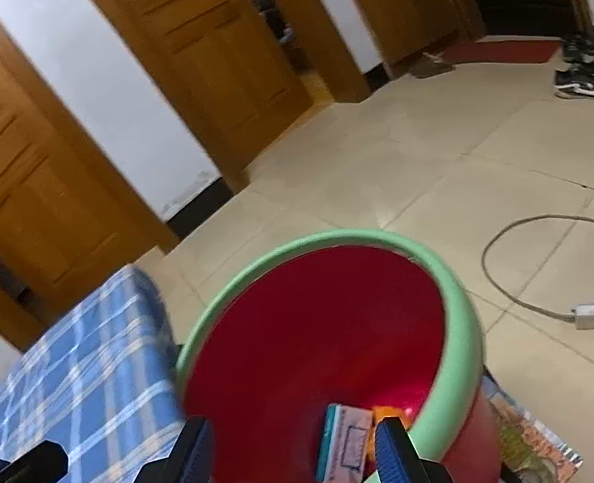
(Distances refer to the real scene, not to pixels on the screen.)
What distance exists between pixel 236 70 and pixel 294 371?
6.980 ft

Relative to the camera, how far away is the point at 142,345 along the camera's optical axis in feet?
1.049

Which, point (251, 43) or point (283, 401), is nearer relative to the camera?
point (283, 401)

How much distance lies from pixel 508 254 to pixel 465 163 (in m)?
0.484

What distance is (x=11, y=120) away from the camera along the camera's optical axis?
1.568 meters

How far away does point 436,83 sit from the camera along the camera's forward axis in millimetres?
1951

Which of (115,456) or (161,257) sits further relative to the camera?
(161,257)

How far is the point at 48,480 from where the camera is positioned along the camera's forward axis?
5.07 inches

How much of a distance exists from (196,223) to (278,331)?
1668mm

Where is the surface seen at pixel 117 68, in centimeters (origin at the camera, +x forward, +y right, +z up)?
(156.3, -77.1, 79.5)

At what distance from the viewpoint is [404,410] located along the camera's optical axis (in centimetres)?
41.6

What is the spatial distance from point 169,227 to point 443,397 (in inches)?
73.26

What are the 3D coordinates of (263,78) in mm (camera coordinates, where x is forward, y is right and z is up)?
(2304, -194, 984)

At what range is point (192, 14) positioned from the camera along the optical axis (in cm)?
192.9

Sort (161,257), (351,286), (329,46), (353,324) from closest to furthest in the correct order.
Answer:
(351,286)
(353,324)
(161,257)
(329,46)

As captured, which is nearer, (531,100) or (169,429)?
(169,429)

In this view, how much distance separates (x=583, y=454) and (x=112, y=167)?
189.8 centimetres

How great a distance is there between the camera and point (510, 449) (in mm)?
338

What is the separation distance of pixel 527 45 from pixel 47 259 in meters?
2.930

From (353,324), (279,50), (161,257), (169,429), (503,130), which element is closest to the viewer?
(169,429)

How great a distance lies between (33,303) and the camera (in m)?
2.101

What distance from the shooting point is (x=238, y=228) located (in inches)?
67.58

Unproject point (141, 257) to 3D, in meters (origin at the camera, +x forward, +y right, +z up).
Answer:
(2.051, -0.818, -0.065)
